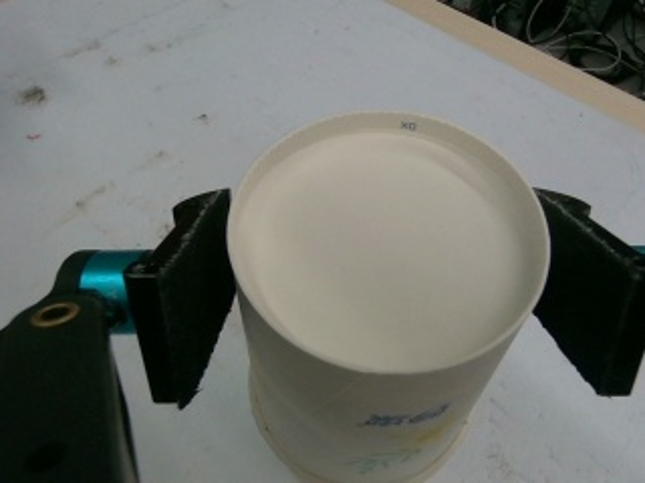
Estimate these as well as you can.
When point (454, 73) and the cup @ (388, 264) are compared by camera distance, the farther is point (454, 73).
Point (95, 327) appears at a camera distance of 3 inches.
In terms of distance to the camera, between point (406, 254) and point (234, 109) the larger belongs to point (234, 109).
